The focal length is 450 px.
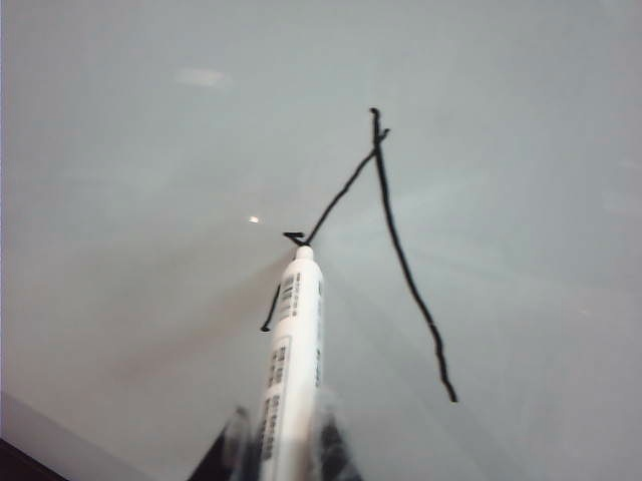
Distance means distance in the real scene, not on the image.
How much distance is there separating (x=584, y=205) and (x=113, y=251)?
0.220m

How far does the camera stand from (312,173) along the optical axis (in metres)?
0.178

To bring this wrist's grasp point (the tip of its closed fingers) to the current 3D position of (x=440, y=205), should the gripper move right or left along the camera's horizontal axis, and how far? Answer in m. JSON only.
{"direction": "right", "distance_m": 0.049}

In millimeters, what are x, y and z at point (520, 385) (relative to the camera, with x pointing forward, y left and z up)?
(176, -74, -56)

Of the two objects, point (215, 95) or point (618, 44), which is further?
point (215, 95)

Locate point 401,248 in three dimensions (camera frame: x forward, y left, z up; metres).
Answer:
(0.174, -0.029, -0.003)

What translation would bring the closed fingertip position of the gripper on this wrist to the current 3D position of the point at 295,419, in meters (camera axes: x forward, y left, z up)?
(0.006, -0.002, -0.003)

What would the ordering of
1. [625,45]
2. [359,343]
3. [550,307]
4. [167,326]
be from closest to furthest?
[625,45] → [550,307] → [359,343] → [167,326]

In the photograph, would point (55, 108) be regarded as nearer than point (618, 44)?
No

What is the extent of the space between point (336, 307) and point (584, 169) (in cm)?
10.7

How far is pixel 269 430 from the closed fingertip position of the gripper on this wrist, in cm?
0.7

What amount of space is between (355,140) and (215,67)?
0.208 feet

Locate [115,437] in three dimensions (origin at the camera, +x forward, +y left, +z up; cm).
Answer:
(32.2, 14.8, -13.9)

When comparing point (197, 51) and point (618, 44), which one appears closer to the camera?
point (618, 44)

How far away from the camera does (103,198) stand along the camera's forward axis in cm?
23.3

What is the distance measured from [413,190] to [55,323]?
0.258 m

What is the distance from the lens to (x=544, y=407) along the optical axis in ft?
0.575

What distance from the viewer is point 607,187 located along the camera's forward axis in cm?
13.8

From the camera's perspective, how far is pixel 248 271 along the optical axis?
21.1 cm

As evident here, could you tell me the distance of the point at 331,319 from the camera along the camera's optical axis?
202mm

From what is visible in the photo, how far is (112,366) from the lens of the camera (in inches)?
11.33

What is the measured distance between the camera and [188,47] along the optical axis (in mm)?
180

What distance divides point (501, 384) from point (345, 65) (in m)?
0.133

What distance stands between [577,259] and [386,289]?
6.8 centimetres

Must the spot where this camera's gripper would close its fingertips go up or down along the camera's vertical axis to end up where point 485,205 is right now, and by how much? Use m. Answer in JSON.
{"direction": "up", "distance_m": 0.048}

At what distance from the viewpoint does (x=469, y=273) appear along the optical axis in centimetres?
16.7

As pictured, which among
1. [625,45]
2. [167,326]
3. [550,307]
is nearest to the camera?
[625,45]
